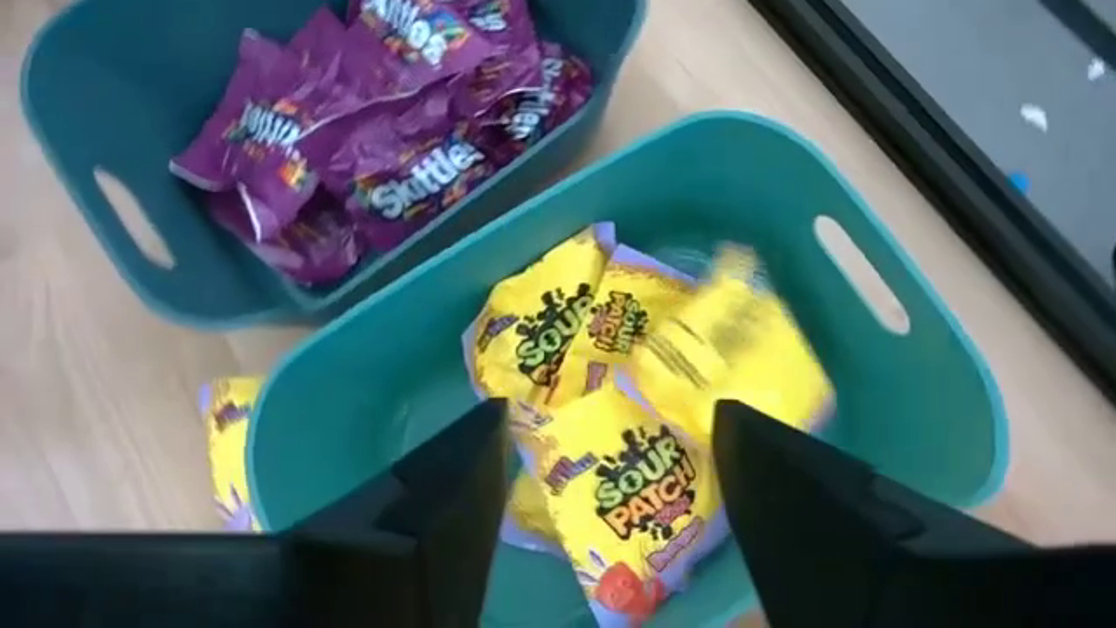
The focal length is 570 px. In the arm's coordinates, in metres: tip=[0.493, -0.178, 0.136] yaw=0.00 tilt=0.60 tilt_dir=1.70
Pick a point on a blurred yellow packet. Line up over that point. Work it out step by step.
Blurred yellow packet: pixel (750, 341)
Where the gripper would land: (612, 431)
Error right in the image ≈ 0.049 m
Error up in the image ≈ 0.031 m
Image right, in the arm's axes = (cos(yaw), sin(yaw)) = (cos(0.00), sin(0.00)) = (1.000, 0.000)
Image up, in the arm's axes = (-sin(yaw), cos(yaw)) = (0.000, 1.000)
Move = error right * image right + error up * image up = 0.049 * (1.000, 0.000) + 0.031 * (0.000, 1.000) = (0.049, 0.031) m
New position = tip + move = (0.493, -0.178) + (0.049, 0.031) = (0.542, -0.147) m
Length of the move = sqrt(0.049^2 + 0.031^2) = 0.058 m
Lined up to begin with (within 0.02 m)? 0.058 >= 0.02, so no
